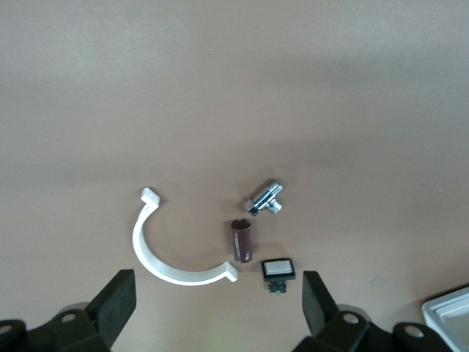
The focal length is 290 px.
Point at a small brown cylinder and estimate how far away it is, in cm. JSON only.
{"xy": [242, 226], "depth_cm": 41.1}
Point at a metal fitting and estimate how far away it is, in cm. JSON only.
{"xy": [264, 199], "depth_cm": 39.7}
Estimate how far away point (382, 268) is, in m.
0.483
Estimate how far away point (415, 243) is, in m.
0.465
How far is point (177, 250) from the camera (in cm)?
44.7
